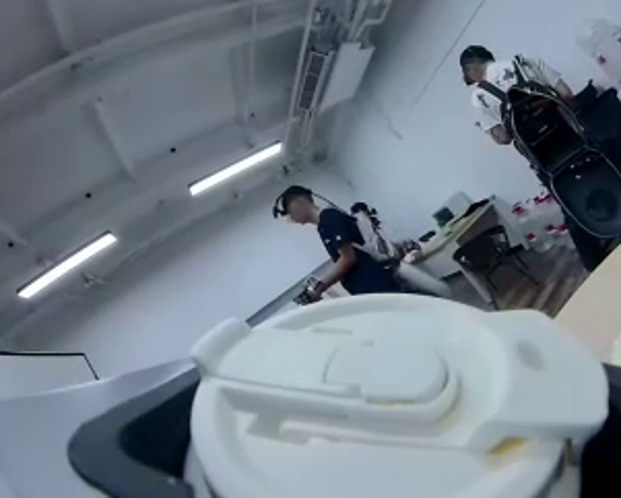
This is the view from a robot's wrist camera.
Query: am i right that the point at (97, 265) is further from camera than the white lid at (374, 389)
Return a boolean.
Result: True
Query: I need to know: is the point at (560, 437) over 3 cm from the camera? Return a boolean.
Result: True
